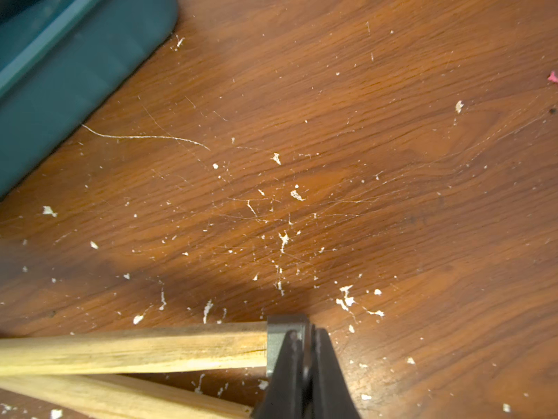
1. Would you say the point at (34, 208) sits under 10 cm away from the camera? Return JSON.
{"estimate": false}
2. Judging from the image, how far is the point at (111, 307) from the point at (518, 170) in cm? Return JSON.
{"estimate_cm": 35.6}
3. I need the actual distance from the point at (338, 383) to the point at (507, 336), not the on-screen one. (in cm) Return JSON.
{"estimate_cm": 17.2}
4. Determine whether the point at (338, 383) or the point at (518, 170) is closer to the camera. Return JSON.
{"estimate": "point at (338, 383)"}
